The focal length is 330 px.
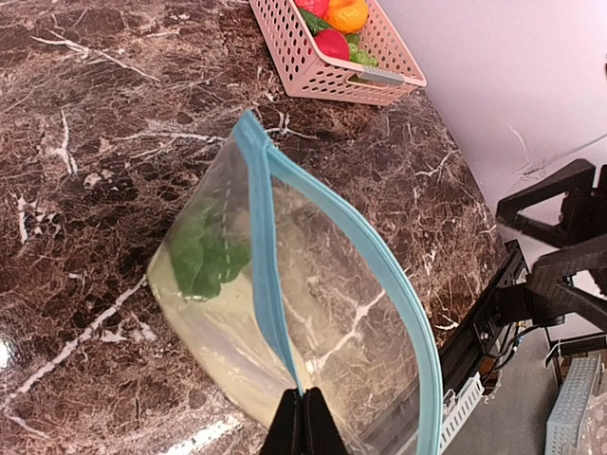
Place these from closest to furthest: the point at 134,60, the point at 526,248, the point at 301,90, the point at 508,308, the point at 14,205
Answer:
1. the point at 14,205
2. the point at 134,60
3. the point at 301,90
4. the point at 508,308
5. the point at 526,248

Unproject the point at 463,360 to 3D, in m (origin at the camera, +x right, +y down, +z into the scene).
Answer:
(0.240, 0.188, 0.396)

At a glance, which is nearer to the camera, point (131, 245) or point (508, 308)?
point (131, 245)

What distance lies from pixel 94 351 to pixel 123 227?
102 millimetres

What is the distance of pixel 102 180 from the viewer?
242mm

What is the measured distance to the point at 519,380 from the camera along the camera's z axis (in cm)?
46.2

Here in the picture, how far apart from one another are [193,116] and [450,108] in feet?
1.87

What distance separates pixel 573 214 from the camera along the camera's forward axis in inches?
6.37

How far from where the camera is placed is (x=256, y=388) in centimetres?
24.7

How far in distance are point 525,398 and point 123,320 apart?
2.236ft

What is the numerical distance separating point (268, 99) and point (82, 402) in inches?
14.12

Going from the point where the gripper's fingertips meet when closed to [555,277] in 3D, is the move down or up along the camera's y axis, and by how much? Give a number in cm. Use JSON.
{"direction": "up", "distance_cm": 3.2}

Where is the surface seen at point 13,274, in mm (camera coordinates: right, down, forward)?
(-216, 35, 183)

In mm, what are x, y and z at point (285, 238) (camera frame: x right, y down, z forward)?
(-10, 9, 315)

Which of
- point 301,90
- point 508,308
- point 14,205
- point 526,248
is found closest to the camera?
point 14,205

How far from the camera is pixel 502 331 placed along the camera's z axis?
0.46 meters

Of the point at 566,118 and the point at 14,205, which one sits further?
the point at 566,118

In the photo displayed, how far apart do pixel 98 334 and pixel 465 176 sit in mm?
610

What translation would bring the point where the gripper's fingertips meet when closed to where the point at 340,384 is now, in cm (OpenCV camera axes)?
(4.3, 10.4, 21.0)

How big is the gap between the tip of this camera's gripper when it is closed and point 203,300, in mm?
170

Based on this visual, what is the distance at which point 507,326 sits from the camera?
0.46m

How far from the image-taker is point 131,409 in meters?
0.20

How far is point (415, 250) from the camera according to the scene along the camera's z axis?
1.342 feet

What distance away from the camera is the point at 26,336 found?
0.17 metres

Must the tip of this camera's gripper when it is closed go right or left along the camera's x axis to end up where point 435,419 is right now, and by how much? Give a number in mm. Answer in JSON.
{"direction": "right", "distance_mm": 58}

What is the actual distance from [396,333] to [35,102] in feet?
1.48

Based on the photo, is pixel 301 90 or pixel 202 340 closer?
pixel 202 340
